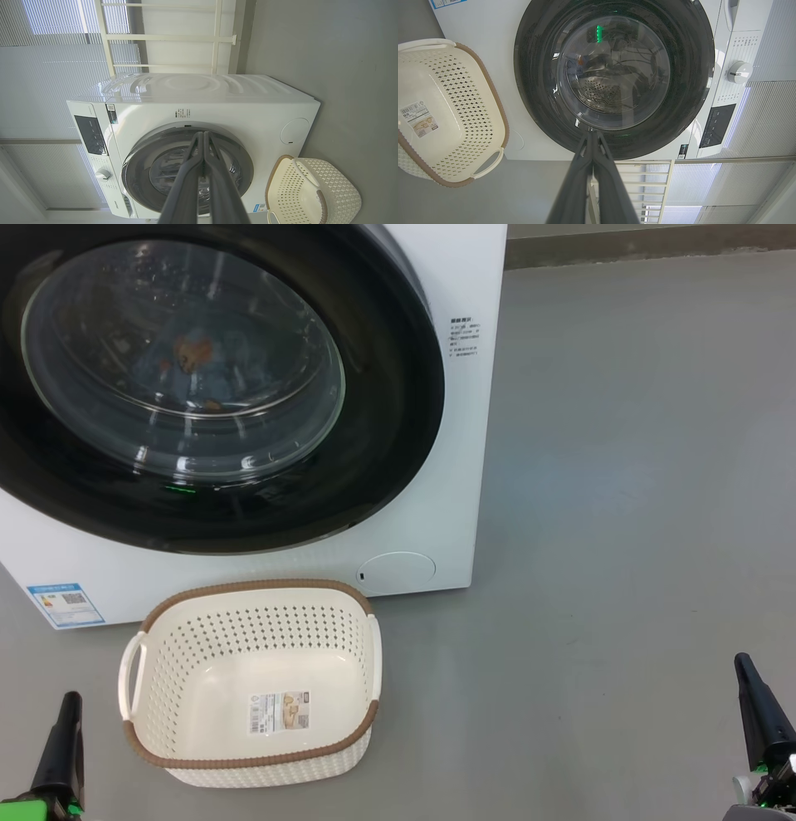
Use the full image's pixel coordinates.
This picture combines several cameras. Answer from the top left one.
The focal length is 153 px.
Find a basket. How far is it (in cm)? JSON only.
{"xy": [326, 187], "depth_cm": 34.6}
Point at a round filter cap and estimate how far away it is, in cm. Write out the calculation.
Position in the image: (295, 131)
Edges: (283, 143), (306, 119)
Size in the image = √((306 − 283)² + (143 − 119)²) = 33 px
Physical size ≈ 10.4 cm
Depth = focal length × physical size / size in the image = 153 × 10.4 / 33 = 48.2 cm
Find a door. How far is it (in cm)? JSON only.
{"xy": [137, 162], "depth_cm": 46.4}
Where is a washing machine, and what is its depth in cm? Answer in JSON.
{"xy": [248, 102], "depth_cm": 43.0}
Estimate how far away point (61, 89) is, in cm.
113.8
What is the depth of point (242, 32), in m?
0.972
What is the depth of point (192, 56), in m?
1.128
